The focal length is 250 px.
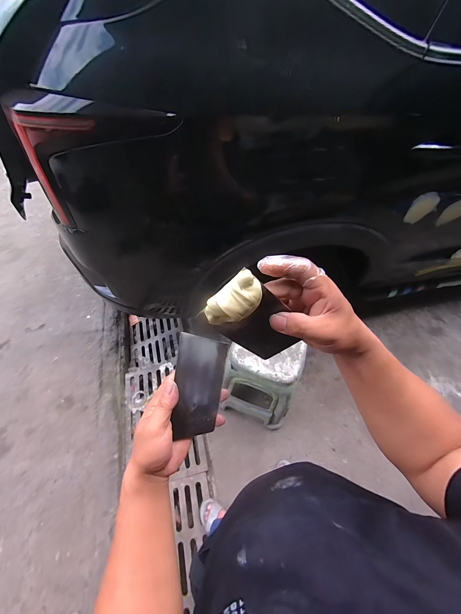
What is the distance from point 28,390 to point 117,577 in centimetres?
146.4

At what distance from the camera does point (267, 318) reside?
0.880 feet

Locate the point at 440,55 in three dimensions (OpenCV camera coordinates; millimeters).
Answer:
(569, -684, 689)

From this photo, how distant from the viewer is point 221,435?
1305 mm

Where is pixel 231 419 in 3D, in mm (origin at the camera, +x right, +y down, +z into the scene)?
(7, 600, 1350)

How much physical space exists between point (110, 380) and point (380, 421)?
147.4cm

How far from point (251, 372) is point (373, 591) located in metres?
0.814

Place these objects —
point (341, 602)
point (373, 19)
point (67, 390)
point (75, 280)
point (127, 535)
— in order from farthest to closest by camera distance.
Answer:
point (75, 280)
point (67, 390)
point (373, 19)
point (127, 535)
point (341, 602)

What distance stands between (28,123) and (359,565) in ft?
3.191

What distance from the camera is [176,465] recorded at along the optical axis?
32.2cm

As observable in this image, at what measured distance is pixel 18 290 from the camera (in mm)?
1639

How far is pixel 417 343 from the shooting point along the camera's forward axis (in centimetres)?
171.1

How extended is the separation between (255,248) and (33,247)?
6.465ft

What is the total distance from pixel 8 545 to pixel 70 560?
254 millimetres

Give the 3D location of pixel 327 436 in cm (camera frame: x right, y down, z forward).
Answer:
(51.8, 69.0, 135.5)

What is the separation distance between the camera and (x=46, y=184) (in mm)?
741

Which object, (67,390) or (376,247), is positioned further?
(67,390)

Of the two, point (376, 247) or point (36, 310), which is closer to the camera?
point (376, 247)

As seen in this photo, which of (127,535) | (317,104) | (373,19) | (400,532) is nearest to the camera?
(400,532)

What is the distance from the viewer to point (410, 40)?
2.178 ft

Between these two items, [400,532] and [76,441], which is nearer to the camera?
[400,532]

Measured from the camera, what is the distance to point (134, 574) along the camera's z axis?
26.5 cm

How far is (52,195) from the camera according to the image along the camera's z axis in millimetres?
749
